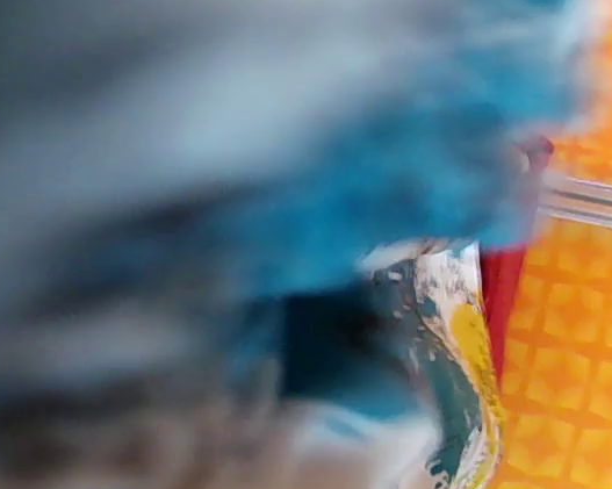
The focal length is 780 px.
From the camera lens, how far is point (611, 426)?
0.787 meters

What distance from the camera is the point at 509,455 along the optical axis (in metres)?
0.805

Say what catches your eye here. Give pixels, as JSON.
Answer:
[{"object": "printed shirt", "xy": [45, 73]}]

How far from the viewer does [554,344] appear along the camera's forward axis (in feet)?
2.754

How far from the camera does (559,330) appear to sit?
2.768ft

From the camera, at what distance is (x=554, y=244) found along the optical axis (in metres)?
0.881

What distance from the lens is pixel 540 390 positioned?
824 millimetres

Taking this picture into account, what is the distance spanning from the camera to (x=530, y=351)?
2.766 ft
